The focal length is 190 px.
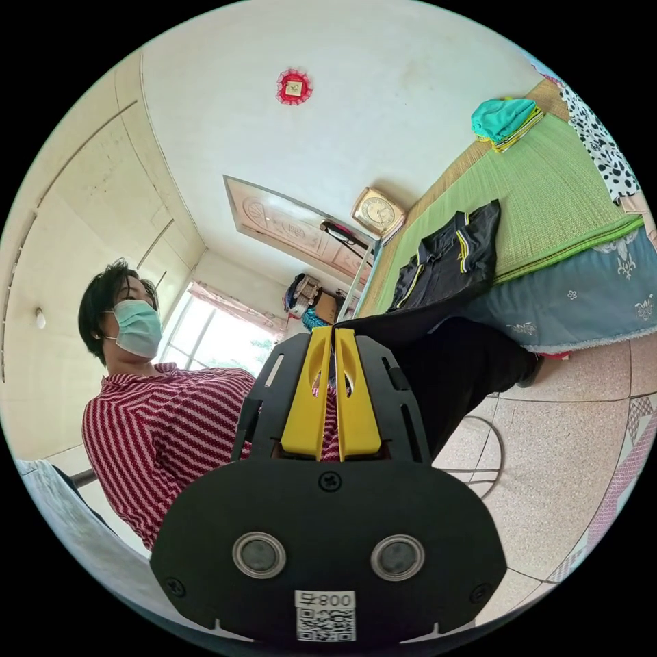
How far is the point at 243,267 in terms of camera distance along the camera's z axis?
2981 mm

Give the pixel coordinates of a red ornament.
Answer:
(294,87)

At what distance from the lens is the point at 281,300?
119.23 inches

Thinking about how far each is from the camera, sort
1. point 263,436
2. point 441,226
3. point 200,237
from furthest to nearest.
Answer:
1. point 200,237
2. point 441,226
3. point 263,436

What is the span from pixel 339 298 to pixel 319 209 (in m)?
1.338

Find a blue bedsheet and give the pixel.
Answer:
(582, 301)

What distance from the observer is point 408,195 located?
93.4 centimetres

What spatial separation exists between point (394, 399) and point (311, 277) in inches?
99.28

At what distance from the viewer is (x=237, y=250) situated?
103.03 inches

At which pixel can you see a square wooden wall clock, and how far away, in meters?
(378, 212), 1.120 meters

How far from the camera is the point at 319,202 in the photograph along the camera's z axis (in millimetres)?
1306

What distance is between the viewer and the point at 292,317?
9.831 ft

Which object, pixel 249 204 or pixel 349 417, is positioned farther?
pixel 249 204

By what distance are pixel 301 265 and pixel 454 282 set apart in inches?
84.67

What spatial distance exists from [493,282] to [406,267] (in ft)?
1.549

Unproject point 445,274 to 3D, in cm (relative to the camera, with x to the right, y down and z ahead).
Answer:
(32.3, -16.5, 44.6)

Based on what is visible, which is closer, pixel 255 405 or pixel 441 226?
pixel 255 405

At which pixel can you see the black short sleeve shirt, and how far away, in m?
(448, 263), 0.452 m

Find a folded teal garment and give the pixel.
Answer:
(503,118)

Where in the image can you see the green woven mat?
[547, 198]

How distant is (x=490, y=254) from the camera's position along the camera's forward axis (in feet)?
0.962

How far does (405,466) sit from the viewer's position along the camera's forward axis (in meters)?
0.047

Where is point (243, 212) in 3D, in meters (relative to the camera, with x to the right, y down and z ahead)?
(-0.933, -1.375, 1.781)
